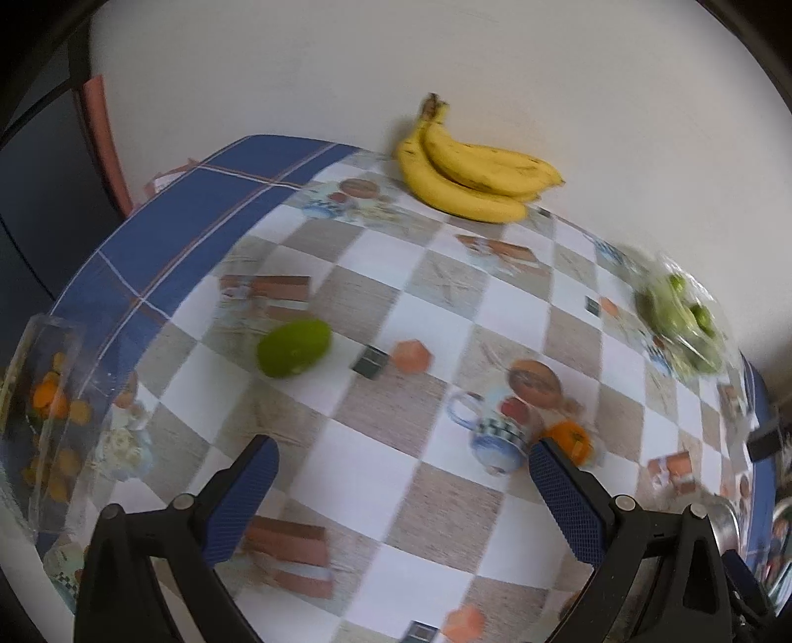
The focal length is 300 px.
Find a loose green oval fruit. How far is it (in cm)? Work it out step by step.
Position in the image: (293, 347)
Endpoints: (283, 324), (306, 370)
Size in pixels = sqrt((306 - 283)^2 + (370 - 324)^2) = 51 px
Actual size ≈ 3.5 cm
Distance = focal length * actual size / size in pixels = 300 * 3.5 / 51 = 20.6 cm
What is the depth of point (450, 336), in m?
0.246
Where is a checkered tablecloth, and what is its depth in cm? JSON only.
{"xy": [347, 475], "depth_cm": 18.4}
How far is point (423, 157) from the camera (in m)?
0.309
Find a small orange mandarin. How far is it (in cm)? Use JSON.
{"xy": [569, 439], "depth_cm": 18.0}
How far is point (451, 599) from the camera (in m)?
0.146
